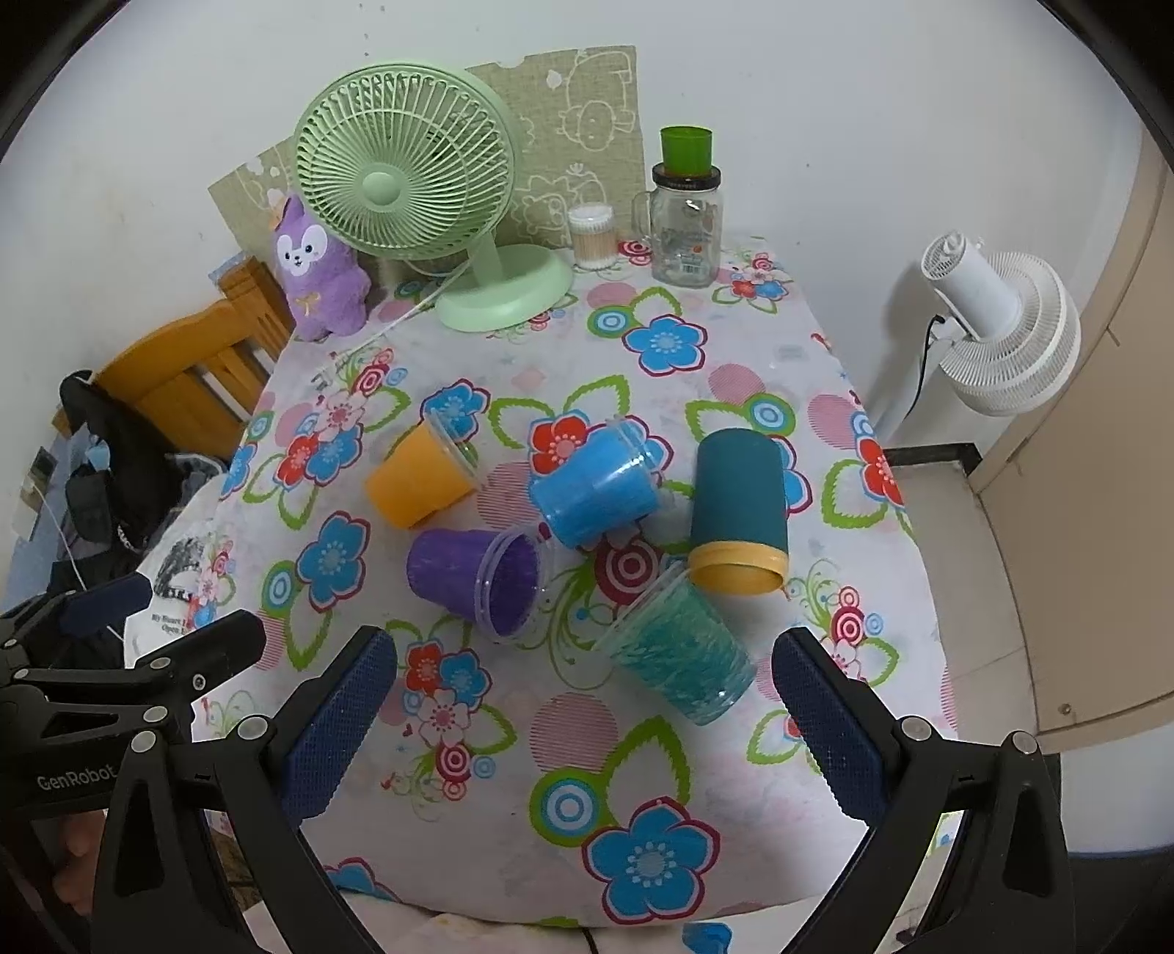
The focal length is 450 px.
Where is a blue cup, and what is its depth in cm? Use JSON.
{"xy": [605, 485], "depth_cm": 29.2}
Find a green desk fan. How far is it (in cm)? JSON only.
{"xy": [405, 153], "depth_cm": 25.7}
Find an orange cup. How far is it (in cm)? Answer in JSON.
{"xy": [425, 475], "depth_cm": 32.1}
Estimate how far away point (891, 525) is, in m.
0.307
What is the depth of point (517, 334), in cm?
47.0
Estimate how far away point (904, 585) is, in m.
0.281
